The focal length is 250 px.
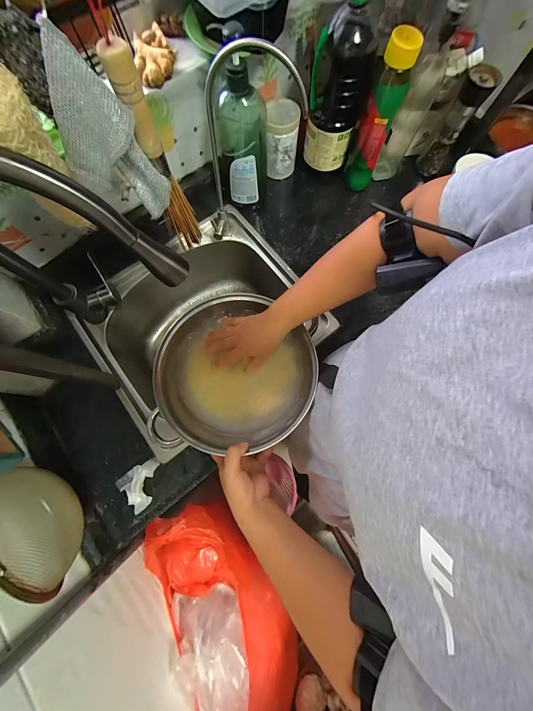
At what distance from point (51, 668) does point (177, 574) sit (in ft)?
0.722

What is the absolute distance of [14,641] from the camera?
267 millimetres

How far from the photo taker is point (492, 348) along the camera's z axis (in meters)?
0.161

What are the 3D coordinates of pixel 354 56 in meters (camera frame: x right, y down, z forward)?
(0.150, -0.507, 0.423)

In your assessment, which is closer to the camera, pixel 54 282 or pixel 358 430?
pixel 358 430

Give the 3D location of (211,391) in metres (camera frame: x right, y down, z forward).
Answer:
(-0.101, 0.066, 0.462)

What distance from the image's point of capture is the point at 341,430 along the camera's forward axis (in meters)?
0.244

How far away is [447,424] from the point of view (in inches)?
6.55

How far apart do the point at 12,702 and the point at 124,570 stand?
0.198m

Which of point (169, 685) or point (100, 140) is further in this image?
point (169, 685)

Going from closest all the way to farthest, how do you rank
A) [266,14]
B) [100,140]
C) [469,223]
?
[469,223]
[100,140]
[266,14]

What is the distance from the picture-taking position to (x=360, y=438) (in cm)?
21.6

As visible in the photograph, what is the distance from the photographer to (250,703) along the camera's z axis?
36.5cm

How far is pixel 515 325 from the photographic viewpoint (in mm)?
153

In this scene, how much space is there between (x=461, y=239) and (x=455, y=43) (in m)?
0.686

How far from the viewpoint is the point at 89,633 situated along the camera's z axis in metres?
0.336

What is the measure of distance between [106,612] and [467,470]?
0.521m

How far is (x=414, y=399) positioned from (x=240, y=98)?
543mm

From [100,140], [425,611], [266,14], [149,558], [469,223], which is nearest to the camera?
[425,611]

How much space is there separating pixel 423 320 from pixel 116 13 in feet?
1.597

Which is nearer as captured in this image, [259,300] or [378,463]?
[378,463]

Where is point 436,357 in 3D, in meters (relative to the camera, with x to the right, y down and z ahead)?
(0.126, 0.001, 0.185)

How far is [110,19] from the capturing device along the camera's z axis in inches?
11.42
